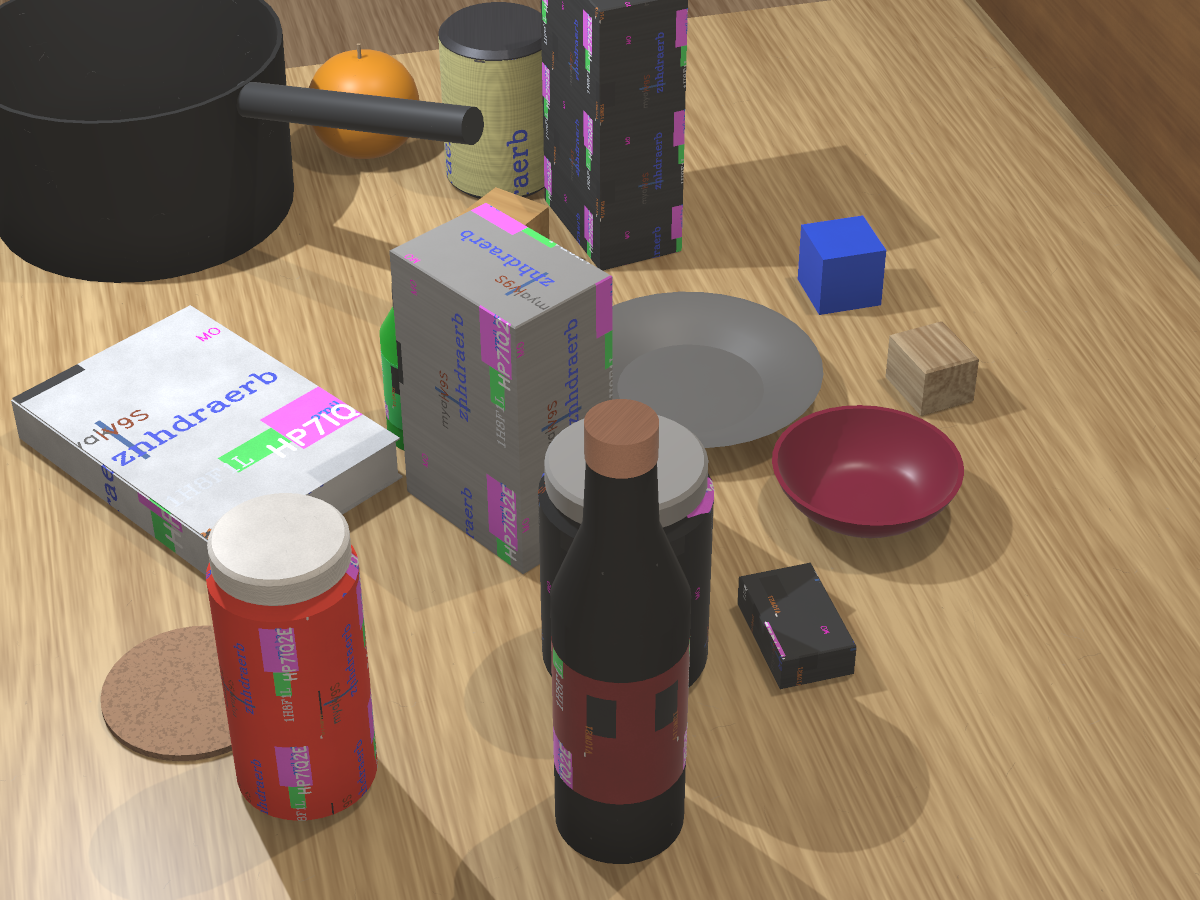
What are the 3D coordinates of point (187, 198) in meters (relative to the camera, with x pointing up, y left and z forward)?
(0.153, 0.252, 1.329)

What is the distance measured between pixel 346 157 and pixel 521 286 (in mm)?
439

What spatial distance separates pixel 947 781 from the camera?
1028 mm

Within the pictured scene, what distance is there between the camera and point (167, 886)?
979mm

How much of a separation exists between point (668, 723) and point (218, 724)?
0.24m

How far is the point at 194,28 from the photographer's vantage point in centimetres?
145.5

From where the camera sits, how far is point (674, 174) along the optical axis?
134.3 centimetres

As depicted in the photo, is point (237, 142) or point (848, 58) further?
point (848, 58)

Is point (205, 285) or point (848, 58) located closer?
point (205, 285)

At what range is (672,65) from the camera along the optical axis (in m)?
1.29

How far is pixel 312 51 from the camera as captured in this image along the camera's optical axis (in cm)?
291.7

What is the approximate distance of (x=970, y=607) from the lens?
1.12 metres

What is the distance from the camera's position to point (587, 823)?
97.7 cm

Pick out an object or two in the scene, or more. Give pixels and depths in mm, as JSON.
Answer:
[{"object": "can", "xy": [504, 91], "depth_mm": 1374}, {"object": "jar", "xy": [292, 655], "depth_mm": 937}]

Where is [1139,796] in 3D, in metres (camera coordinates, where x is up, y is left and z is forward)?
(-0.162, -0.253, 1.020)

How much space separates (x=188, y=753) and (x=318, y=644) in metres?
0.14

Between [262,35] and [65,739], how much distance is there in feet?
1.81

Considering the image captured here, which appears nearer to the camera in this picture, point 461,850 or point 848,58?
point 461,850
